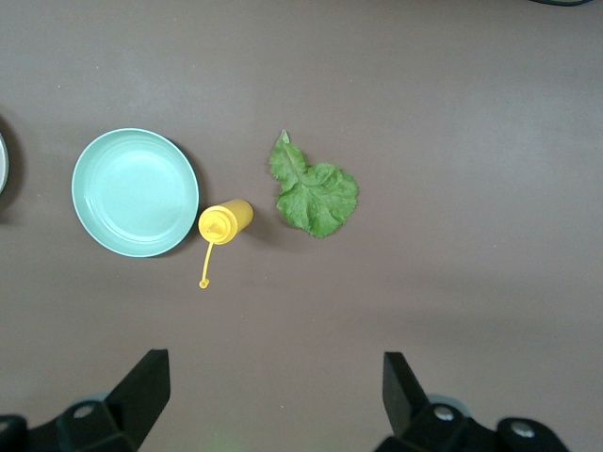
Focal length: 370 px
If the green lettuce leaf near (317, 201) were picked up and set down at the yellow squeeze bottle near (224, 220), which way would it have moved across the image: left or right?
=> left
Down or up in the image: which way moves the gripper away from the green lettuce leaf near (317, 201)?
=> down
